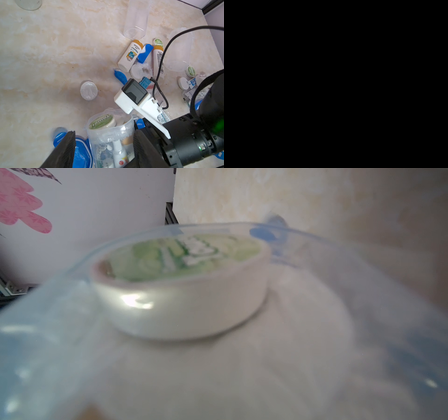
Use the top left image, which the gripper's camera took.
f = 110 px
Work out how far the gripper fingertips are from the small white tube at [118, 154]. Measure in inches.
3.4

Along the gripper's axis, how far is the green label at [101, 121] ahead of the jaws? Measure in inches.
2.6

